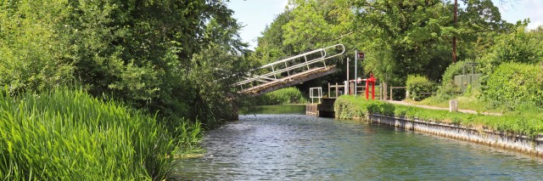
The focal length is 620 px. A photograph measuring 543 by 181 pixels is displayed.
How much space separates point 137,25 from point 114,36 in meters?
1.87

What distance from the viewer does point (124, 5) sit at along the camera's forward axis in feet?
63.8

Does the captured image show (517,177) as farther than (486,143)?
No

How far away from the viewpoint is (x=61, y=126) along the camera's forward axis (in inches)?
341

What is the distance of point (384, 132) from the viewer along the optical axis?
26281mm

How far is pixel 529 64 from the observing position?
28172mm

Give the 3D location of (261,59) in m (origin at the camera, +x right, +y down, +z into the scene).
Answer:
(-1.07, -3.35, 67.56)

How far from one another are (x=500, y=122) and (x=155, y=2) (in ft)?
39.1

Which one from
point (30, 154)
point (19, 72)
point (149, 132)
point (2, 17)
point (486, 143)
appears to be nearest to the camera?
point (30, 154)

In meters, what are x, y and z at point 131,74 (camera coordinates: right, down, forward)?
(-3.69, -0.43, 16.27)

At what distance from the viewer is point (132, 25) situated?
19.7 m

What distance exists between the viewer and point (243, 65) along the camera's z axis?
33.5 metres

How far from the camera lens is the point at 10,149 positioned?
25.2 feet

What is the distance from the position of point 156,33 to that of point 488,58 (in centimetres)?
1619

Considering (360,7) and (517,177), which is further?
(360,7)

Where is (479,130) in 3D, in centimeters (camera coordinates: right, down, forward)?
(703, 135, 2077)

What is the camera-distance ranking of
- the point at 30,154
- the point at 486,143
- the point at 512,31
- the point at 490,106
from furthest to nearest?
1. the point at 512,31
2. the point at 490,106
3. the point at 486,143
4. the point at 30,154

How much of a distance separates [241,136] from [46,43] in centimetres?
1036

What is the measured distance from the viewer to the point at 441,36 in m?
37.4

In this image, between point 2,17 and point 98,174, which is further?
point 2,17

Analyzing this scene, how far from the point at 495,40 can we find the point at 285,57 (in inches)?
1203

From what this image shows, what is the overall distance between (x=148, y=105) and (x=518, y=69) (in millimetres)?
15216

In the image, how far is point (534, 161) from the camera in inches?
647
